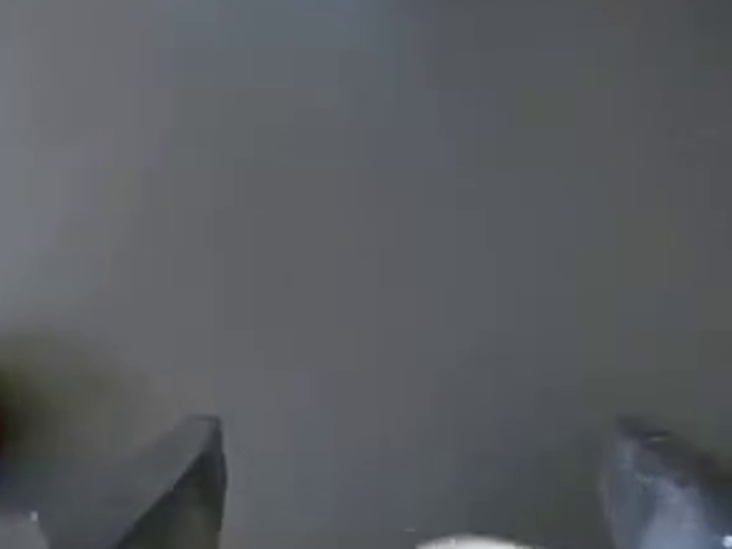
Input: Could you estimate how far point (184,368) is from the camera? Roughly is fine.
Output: 28 cm, roughly.
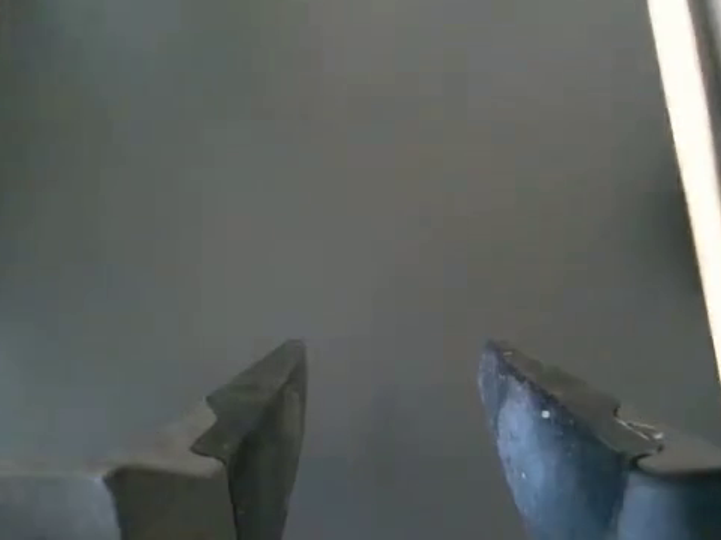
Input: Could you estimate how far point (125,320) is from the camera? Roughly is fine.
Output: 16 cm, roughly.
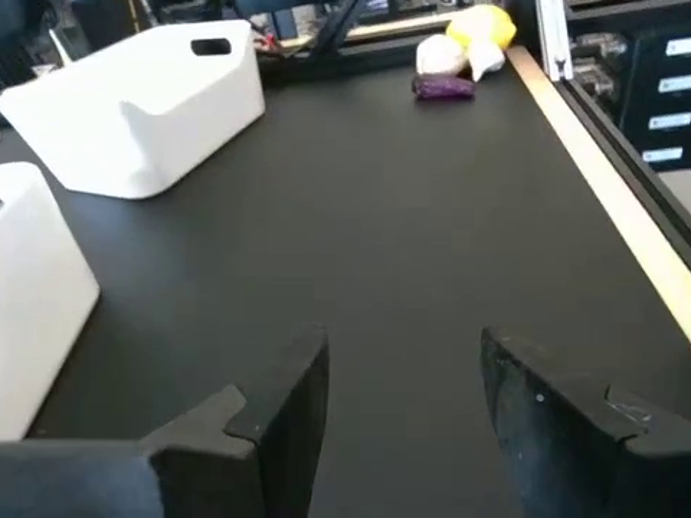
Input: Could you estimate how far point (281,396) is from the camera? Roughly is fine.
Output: 7 cm, roughly.
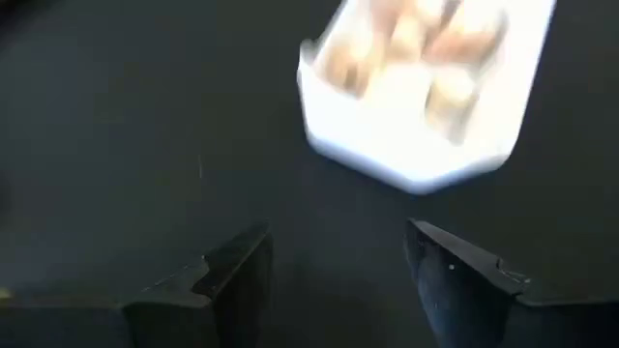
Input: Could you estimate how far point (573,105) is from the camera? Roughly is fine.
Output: 29 cm, roughly.
